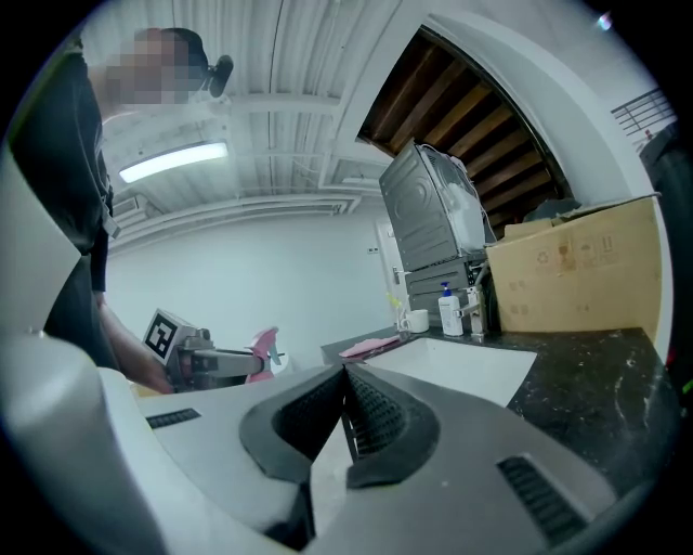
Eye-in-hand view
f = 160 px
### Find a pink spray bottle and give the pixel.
(x=264, y=348)

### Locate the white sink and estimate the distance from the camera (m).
(x=465, y=369), 0.4 meters

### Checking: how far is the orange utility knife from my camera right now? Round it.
Can't see any orange utility knife

